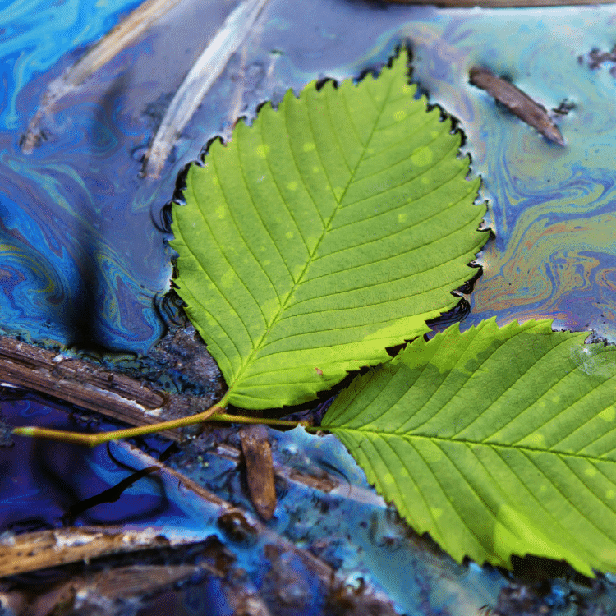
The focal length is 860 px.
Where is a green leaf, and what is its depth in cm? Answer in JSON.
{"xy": [531, 447], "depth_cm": 13.4}
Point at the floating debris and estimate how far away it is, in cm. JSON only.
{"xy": [259, 469], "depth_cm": 14.4}
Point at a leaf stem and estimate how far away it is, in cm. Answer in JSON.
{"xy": [153, 427], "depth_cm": 13.8}
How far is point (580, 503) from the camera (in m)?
0.132
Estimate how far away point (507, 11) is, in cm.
18.0
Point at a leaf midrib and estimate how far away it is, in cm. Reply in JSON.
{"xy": [521, 449], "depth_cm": 13.4}
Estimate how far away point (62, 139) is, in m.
0.167
